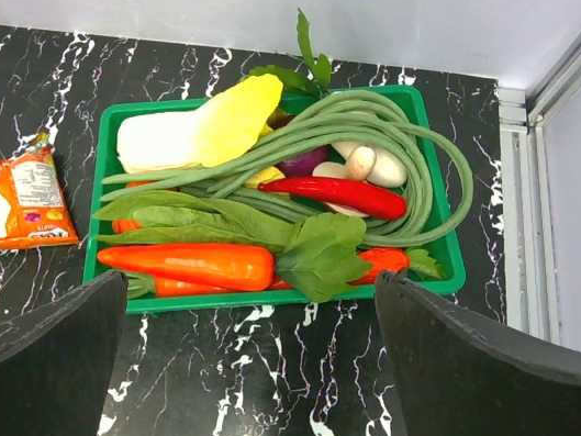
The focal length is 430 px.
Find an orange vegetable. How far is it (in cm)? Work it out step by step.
Position in the image: (242, 267)
Endpoints: (98, 256), (273, 270)
Size in pixels = √((273 − 98)² + (270 − 256)²) = 176 px
Physical size ≈ 17.6 cm
Distance from the camera = focal length × physical size / size in pixels = 430 × 17.6 / 176 = 43.0 cm
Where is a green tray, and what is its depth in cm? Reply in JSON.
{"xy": [444, 249], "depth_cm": 42.6}
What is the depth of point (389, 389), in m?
0.431
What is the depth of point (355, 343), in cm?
45.0
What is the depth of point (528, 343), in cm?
8.5
